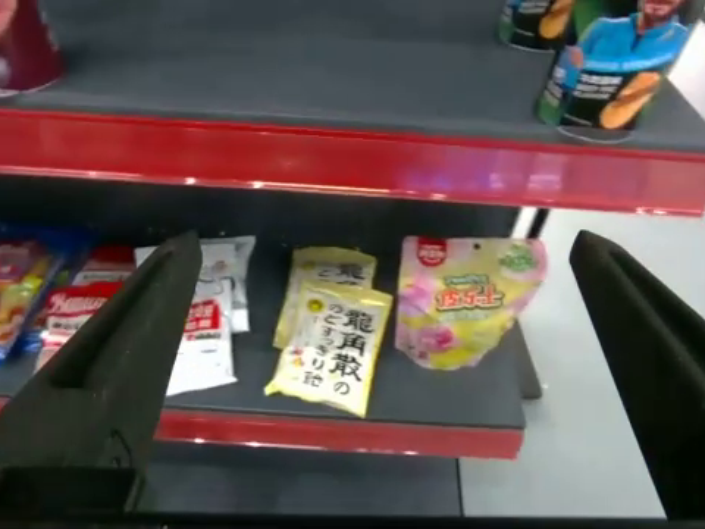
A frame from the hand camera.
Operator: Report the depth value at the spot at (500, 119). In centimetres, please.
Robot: 30.8 cm
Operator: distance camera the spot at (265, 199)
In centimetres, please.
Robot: 73.5 cm
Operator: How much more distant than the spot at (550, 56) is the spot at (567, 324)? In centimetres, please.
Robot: 100.6 cm
